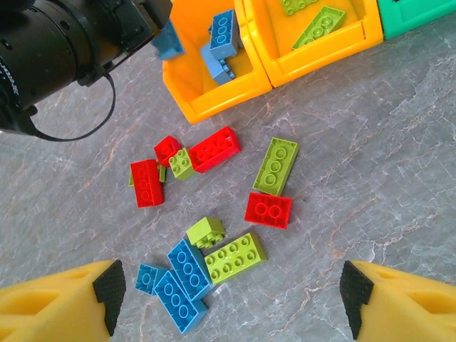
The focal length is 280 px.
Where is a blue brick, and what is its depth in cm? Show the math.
Position in the image: (186, 313)
Opposite edges: (159, 281), (197, 324)
Size in pixels = sqrt((197 - 159)^2 + (324 - 281)^2) = 57 px
Physical size: about 6.7 cm
Distance from the camera = focal length * physical size / size in pixels = 280 * 6.7 / 57 = 32.9 cm
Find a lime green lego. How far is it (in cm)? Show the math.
Position in the image: (282, 151)
Opposite edges: (265, 193), (287, 140)
Size in pixels = sqrt((287 - 265)^2 + (193 - 140)^2) = 57 px
Physical size: about 6.5 cm
Distance from the camera = focal length * physical size / size in pixels = 280 * 6.5 / 57 = 31.9 cm
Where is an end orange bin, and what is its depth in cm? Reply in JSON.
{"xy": [179, 78], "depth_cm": 36.6}
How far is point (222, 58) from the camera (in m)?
0.367
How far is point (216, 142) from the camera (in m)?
0.350
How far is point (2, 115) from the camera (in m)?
0.177
